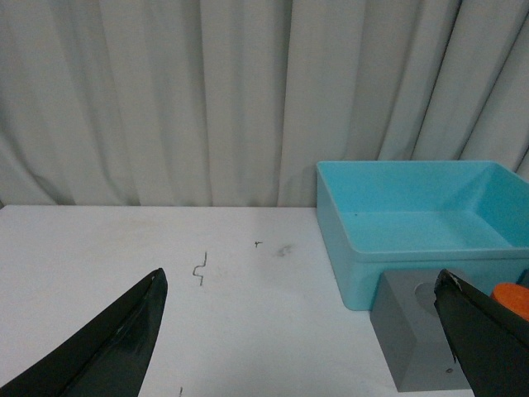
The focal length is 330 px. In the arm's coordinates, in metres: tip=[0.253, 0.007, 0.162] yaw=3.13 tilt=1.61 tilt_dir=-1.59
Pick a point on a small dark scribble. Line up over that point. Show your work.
Small dark scribble: at (202, 265)
Spot straight below the gripper: below the image
Error right in the image ≈ -0.090 m
Error up in the image ≈ 0.310 m
Image right, in the arm's axes = (cos(yaw), sin(yaw)) = (cos(3.13), sin(3.13)) = (-1.000, 0.012)
Image up, in the arm's axes = (-sin(yaw), cos(yaw)) = (-0.012, -1.000)
Move = error right × image right + error up × image up = -0.090 × (-1.000, 0.012) + 0.310 × (-0.012, -1.000) = (0.086, -0.311) m
New position = tip + move = (0.253, 0.007) + (0.086, -0.311) = (0.339, -0.304) m
Distance to move = √(0.086² + (-0.311)²) = 0.323 m
Lined up before moving (within 0.02 m)? 0.323 ≥ 0.02, so no
